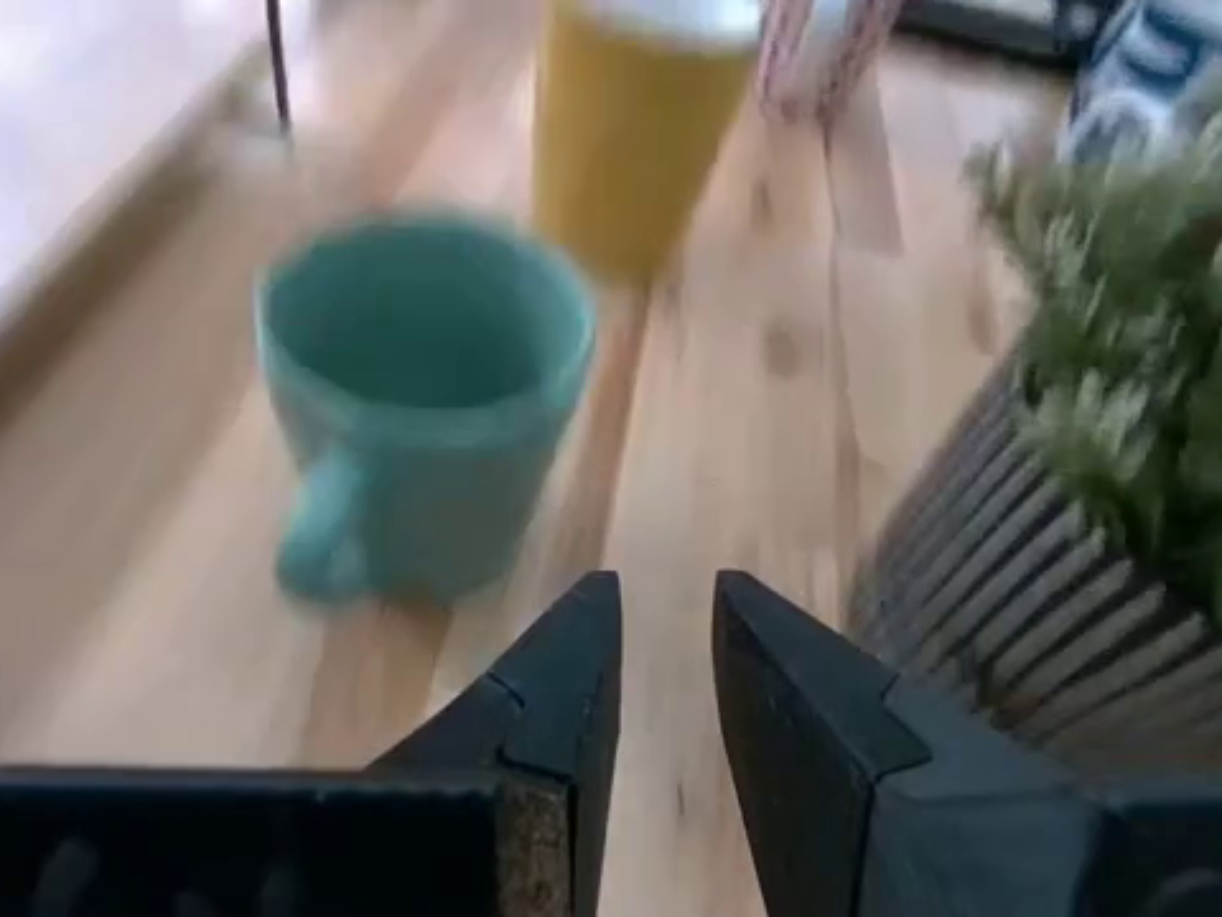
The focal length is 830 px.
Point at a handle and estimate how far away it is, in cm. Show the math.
Pixel: (322, 559)
Endpoints: (322, 459), (322, 599)
Size in the image = 599 - 459 = 140 px
True size ≈ 3.4 cm
Distance from the camera = focal length × true size / size in the image = 830 × 3.4 / 140 = 20.2 cm
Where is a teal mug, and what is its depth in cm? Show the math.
Pixel: (423, 314)
Endpoints: (426, 217), (426, 597)
Size in the image = 597 - 217 = 380 px
True size ≈ 11.6 cm
Distance from the camera = focal length × true size / size in the image = 830 × 11.6 / 380 = 25.3 cm
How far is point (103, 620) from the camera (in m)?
0.248
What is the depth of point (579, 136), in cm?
34.3
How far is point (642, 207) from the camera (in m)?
0.362
